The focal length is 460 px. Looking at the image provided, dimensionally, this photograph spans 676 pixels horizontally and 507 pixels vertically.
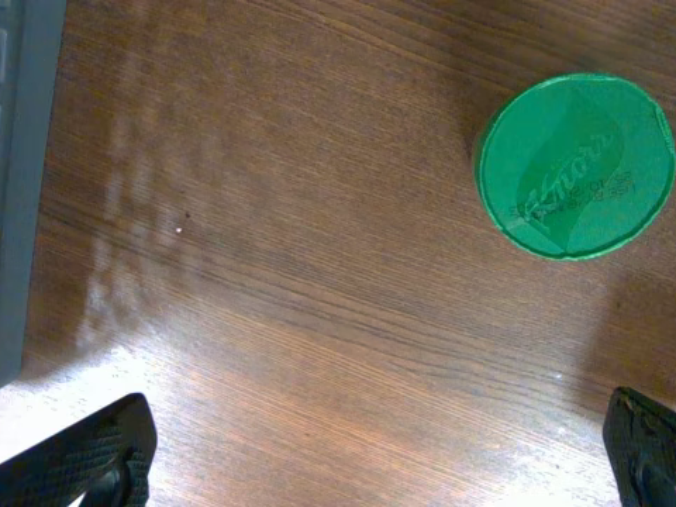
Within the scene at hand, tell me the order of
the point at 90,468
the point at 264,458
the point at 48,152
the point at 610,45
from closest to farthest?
1. the point at 90,468
2. the point at 610,45
3. the point at 48,152
4. the point at 264,458

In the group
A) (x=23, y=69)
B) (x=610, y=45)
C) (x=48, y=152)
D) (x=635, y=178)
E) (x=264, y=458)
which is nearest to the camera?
(x=635, y=178)

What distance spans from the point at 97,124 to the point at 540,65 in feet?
0.84

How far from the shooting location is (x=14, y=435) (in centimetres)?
38.2

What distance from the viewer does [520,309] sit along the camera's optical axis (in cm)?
25.2

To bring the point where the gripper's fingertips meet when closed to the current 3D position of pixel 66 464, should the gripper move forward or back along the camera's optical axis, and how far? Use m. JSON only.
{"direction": "back", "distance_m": 0.020}

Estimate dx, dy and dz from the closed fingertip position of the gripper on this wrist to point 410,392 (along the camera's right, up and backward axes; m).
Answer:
(0.037, -0.053, -0.189)

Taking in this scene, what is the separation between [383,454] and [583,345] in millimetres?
146

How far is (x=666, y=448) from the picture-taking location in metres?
0.07

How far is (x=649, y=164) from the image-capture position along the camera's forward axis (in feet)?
0.47

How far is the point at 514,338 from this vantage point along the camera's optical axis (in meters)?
0.26

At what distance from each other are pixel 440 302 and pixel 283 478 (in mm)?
174

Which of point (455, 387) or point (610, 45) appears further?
point (455, 387)

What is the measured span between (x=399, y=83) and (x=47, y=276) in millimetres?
270

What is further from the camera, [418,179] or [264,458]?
[264,458]

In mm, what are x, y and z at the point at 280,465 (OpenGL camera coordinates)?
(-39, -148, -324)

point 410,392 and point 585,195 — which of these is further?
point 410,392

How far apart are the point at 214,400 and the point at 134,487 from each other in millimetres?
241

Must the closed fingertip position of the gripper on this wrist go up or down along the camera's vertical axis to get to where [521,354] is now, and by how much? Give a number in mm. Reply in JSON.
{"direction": "down", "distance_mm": 25}

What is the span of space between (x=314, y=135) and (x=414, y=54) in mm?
69

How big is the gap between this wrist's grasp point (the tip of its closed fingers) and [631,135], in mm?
126

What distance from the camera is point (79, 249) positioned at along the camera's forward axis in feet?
1.05

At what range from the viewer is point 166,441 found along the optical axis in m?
0.34

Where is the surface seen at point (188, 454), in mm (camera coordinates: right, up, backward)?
(-108, -146, -343)

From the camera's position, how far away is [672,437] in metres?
0.07

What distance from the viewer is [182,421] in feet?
1.10

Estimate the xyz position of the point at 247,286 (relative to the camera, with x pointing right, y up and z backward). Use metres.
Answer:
(-0.056, -0.021, -0.294)
